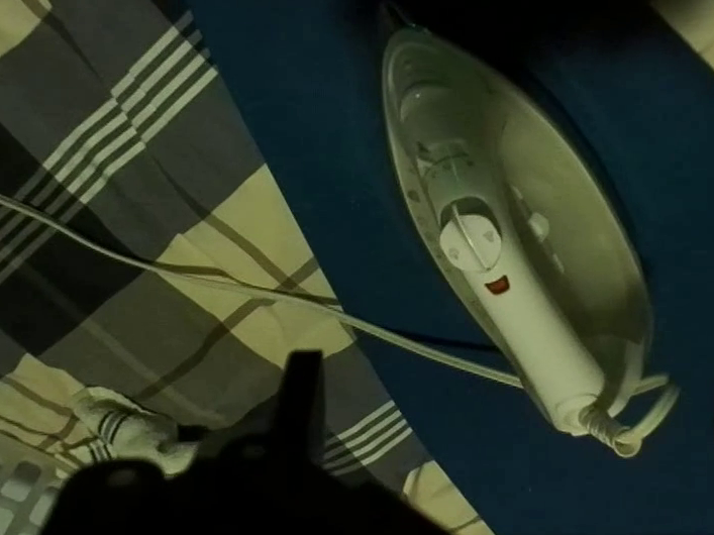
Question: Tell me how far into the scene the round white control sits, measured from the camera. Tell me briefly.
Answer: 33.2 cm.

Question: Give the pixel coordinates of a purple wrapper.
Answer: I'd need a view that shows the purple wrapper, and this one doesn't.

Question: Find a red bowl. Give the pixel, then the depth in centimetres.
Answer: I can't see the red bowl here.

